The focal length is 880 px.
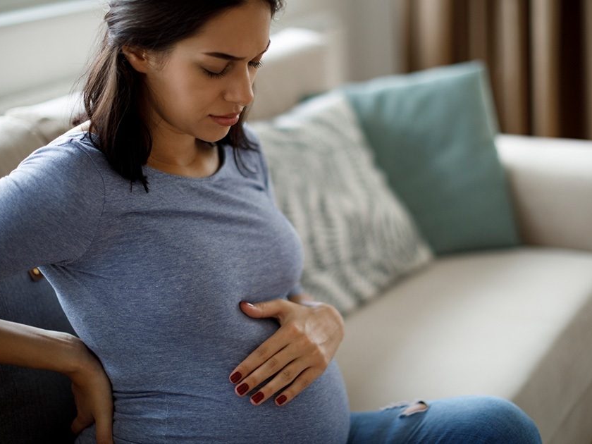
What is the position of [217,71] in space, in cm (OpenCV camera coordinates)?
(-10, -20, 115)

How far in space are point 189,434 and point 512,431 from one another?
0.47m

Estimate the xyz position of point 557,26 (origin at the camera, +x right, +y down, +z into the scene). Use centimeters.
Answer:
(89, -67, 297)

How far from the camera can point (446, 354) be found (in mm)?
1683

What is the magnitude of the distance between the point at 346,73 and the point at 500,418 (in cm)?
226

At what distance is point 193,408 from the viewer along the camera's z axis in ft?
3.89

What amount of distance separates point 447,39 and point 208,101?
2.15 m

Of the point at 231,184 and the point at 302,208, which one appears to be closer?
the point at 231,184

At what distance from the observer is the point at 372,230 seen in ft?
6.54

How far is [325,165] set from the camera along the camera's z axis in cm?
197

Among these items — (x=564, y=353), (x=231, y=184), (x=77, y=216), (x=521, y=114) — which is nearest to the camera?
(x=77, y=216)

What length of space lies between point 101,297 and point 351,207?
0.92 m

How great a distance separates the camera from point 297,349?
4.15 ft

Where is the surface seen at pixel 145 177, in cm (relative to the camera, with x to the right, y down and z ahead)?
(-20, -6, 117)

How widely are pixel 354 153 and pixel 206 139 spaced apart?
907 millimetres

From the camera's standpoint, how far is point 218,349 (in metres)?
1.20

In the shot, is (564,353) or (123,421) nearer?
(123,421)

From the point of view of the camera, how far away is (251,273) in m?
1.26

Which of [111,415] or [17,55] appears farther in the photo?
[17,55]

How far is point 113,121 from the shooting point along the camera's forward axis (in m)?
1.15

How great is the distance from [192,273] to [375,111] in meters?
1.17

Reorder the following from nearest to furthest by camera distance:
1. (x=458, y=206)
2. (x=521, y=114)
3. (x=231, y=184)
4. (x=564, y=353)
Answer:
(x=231, y=184)
(x=564, y=353)
(x=458, y=206)
(x=521, y=114)

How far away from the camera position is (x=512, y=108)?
3130mm
